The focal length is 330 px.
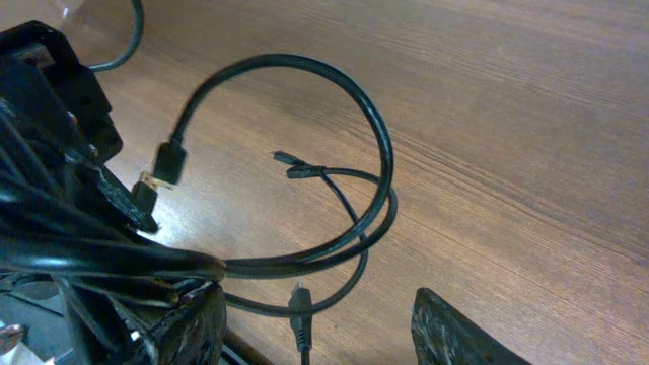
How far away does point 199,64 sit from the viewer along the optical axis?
0.62 metres

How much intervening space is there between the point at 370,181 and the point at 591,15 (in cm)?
40.2

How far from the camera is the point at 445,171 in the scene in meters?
0.44

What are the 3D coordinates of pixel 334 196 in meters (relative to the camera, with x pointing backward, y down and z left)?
(-0.463, 0.020, -0.017)

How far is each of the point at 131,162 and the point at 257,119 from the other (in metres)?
0.24

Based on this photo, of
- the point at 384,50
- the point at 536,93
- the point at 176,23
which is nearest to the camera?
the point at 536,93

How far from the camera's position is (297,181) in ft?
1.59

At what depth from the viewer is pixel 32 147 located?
0.402ft

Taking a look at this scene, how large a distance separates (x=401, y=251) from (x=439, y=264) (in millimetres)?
47

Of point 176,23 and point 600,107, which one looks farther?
point 176,23

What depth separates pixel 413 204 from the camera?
0.43m

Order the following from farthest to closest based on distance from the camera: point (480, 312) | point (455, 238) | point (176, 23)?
point (176, 23)
point (455, 238)
point (480, 312)

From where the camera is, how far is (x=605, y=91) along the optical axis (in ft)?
1.40

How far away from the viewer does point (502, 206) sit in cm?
40.6

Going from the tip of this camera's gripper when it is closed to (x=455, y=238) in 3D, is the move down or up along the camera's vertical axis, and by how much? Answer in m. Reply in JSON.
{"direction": "down", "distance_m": 0.035}

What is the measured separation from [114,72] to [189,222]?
39.7cm

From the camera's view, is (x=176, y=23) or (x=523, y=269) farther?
(x=176, y=23)

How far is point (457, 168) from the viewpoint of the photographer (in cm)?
43.6

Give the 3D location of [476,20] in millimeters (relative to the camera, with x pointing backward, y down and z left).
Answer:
(-514, -254, -243)

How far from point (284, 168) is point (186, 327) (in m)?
0.43

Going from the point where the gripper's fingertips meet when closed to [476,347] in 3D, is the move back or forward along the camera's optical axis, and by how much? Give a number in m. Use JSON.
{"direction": "back", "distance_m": 0.034}

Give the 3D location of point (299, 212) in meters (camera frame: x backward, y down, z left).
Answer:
(-0.466, 0.043, 0.031)

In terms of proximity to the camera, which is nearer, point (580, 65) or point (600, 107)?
point (600, 107)

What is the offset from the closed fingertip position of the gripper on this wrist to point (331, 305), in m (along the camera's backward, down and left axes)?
(-0.315, 0.119, -0.012)

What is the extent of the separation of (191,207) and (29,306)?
223 millimetres

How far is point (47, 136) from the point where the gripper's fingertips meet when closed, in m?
0.12

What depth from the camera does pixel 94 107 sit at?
0.574 ft
